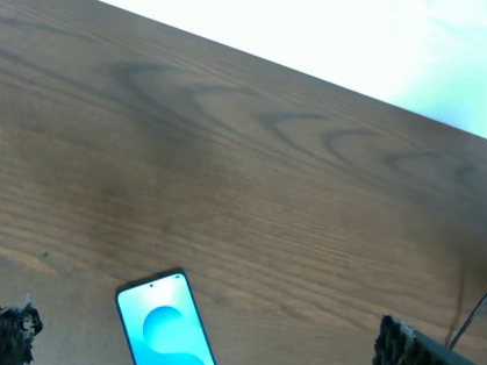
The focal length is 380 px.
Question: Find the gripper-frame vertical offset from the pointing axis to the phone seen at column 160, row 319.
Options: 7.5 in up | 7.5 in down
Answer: 7.5 in down

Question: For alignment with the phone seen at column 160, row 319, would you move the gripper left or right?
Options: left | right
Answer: left

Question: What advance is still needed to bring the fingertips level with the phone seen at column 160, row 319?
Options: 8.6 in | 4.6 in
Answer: 8.6 in

